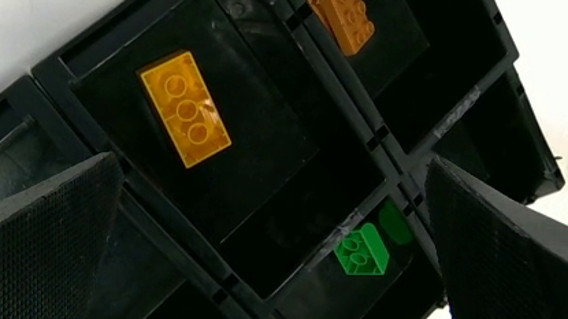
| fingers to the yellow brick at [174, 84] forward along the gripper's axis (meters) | 0.123 |
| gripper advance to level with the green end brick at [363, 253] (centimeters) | 8.6 |
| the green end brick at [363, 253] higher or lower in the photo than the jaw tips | lower |
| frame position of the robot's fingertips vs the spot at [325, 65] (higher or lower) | lower |
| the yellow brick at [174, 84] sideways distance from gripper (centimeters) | left by 6.4 |
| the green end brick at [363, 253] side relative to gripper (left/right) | right |
